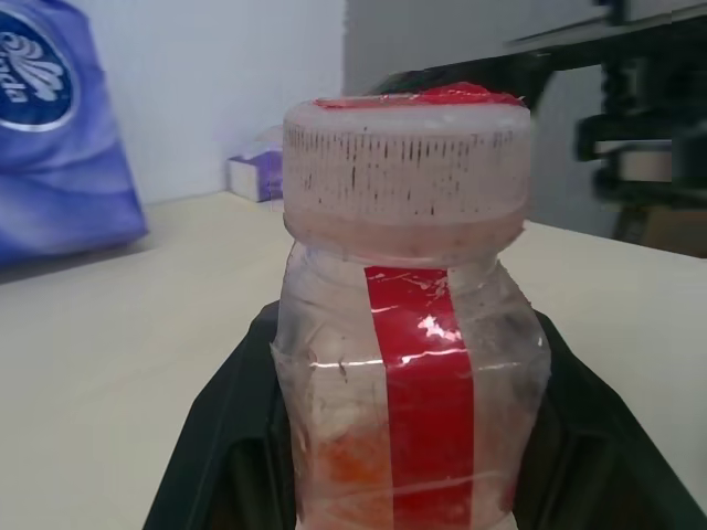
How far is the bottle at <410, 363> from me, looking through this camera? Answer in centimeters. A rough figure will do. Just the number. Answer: 6
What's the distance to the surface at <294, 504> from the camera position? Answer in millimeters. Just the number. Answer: 67
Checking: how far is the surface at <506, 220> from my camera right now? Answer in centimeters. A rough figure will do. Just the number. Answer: 6
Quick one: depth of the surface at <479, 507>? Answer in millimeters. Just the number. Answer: 64
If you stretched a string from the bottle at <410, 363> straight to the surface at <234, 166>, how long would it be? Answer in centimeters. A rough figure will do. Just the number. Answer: 71
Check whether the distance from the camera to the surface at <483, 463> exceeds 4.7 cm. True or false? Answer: True.
